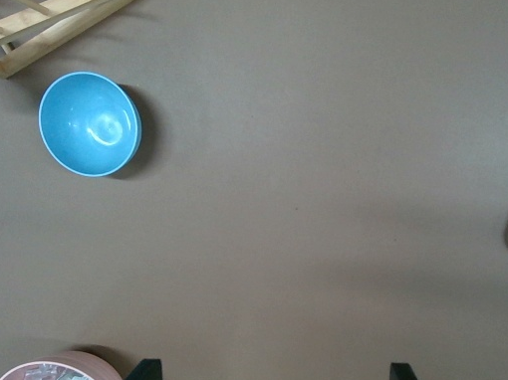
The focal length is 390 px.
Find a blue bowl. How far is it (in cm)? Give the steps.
Pixel: (89, 118)
Opposite edges: (54, 158), (122, 90)
Size in pixels = sqrt((122 - 54)**2 + (158 - 90)**2) = 96 px
Real size ~ 13.4 cm
Depth = focal length * real size / size in pixels = 390 * 13.4 / 96 = 54.4 cm
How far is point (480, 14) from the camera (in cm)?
51.9
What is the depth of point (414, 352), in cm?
62.3
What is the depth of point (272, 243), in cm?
59.2
